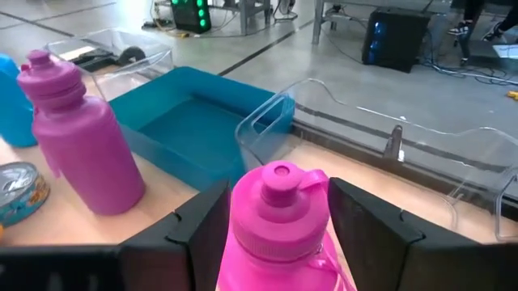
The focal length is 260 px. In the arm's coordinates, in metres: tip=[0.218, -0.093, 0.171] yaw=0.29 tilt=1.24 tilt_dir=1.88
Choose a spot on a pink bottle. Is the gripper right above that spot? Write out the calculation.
Pink bottle: pixel (278, 222)
Where the gripper would land: (283, 188)
Error right in the picture ≈ -0.002 m
Error up in the picture ≈ -0.008 m
Picture right, in the arm's axes = (cos(yaw), sin(yaw)) = (cos(0.29), sin(0.29)) = (0.958, 0.286)
Picture up, in the arm's axes = (-sin(yaw), cos(yaw)) = (-0.286, 0.958)
Move = error right * picture right + error up * picture up = -0.002 * (0.958, 0.286) + (-0.008) * (-0.286, 0.958) = (0.000, -0.008) m
Goal = tip + move = (0.218, -0.093) + (0.000, -0.008) = (0.218, -0.101) m
Distance to move = sqrt(0.000^2 + (-0.008)^2) = 0.008 m
Lined up (within 0.02 m)? 0.008 < 0.02, so yes
